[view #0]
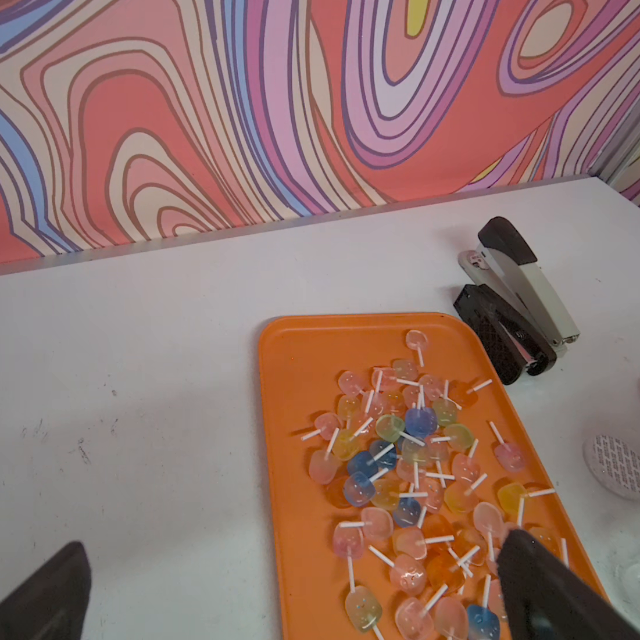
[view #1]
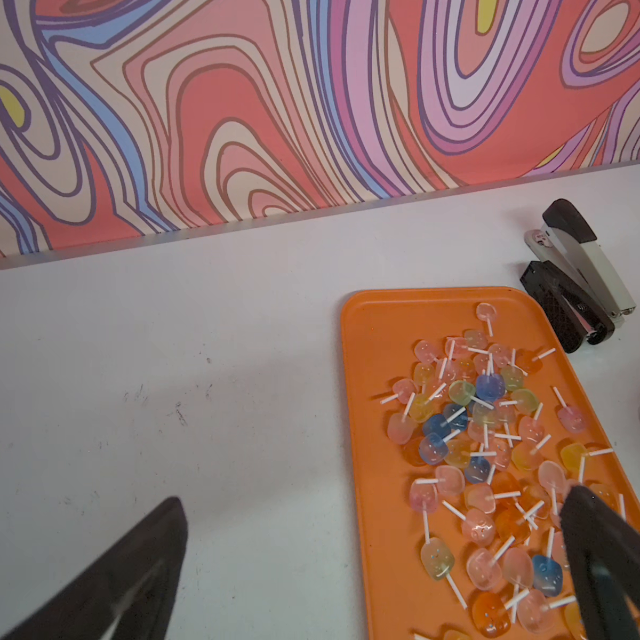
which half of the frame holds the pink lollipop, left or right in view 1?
right

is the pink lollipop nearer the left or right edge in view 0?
right

